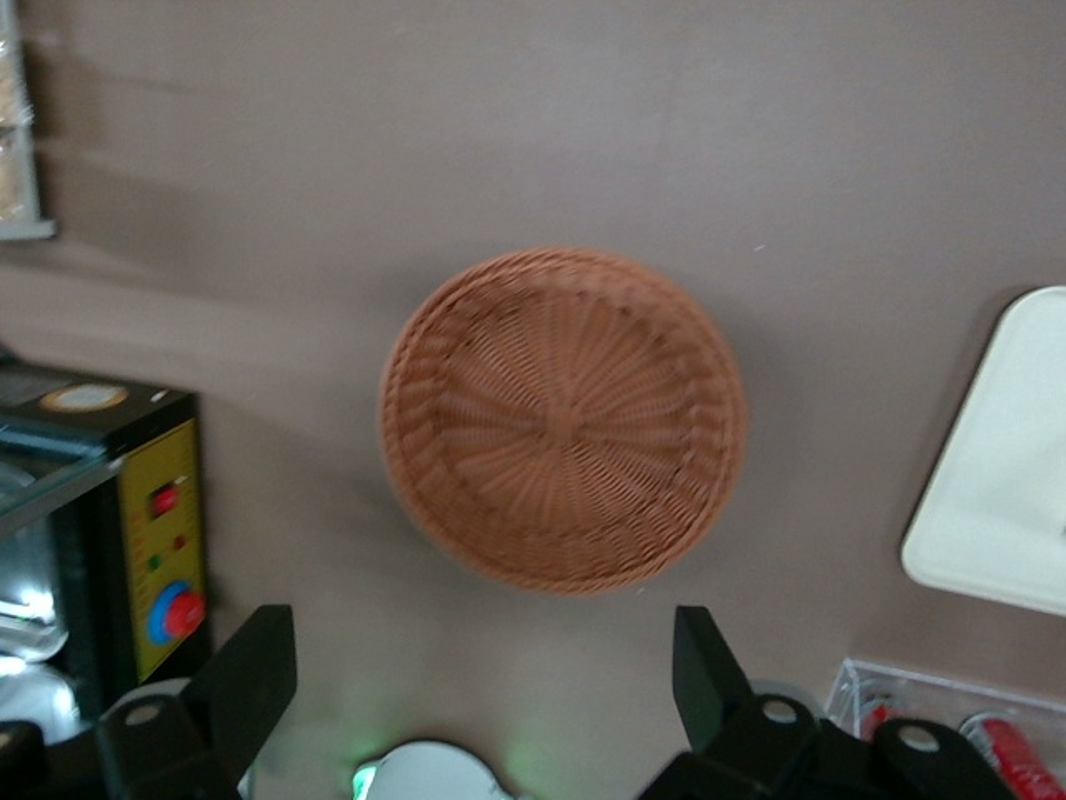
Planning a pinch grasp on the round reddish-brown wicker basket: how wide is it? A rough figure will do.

The round reddish-brown wicker basket: about 292 mm.

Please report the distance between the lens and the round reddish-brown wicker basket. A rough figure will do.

558 mm.

